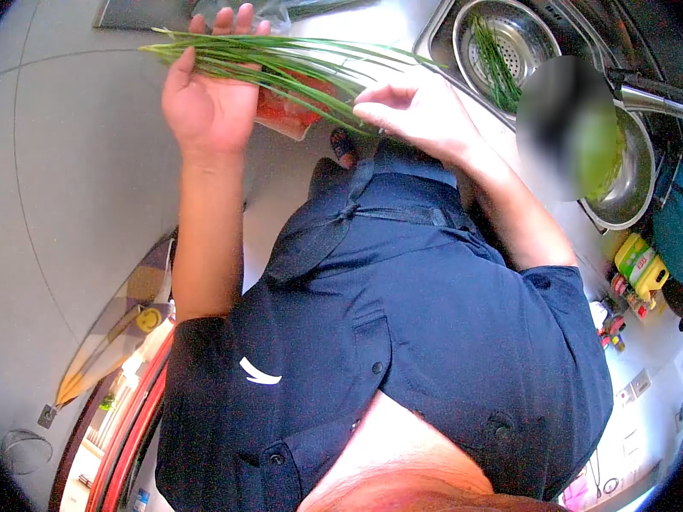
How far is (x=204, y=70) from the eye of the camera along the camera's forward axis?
0.621ft

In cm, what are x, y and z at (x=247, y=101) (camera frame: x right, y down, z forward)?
(-9.2, -14.9, 21.1)

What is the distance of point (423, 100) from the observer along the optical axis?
0.22 m

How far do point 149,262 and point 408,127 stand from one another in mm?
682

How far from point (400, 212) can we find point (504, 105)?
57.1cm

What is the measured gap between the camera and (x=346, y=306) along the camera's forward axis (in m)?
0.22

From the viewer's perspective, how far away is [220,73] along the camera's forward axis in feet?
0.64

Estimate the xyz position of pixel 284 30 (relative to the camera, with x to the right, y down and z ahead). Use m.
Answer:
(-0.078, -0.309, 0.254)

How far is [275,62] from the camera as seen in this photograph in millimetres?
203

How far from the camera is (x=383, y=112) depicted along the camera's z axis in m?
0.23

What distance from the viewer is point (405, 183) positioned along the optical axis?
30.1 centimetres

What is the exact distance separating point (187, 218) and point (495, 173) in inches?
12.95

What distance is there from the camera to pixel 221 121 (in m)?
0.20

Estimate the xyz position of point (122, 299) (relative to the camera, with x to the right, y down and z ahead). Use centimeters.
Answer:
(-54.1, 11.9, 47.7)

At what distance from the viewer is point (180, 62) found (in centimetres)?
16.2
